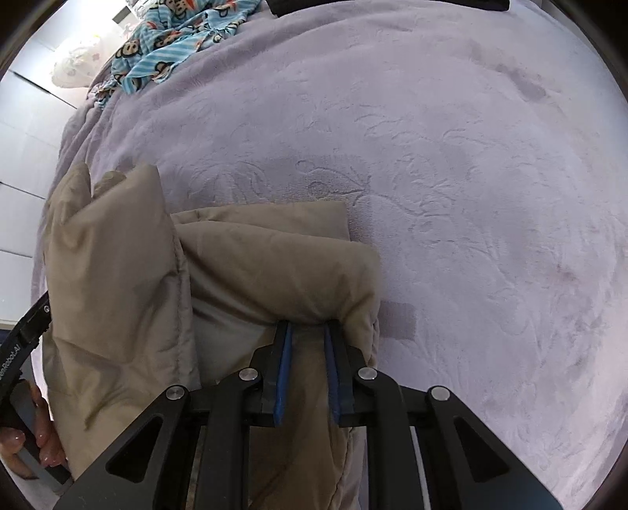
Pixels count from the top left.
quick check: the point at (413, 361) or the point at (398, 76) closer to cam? point at (413, 361)
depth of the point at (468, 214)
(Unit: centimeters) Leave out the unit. 11.9
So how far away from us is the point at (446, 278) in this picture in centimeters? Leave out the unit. 12.0
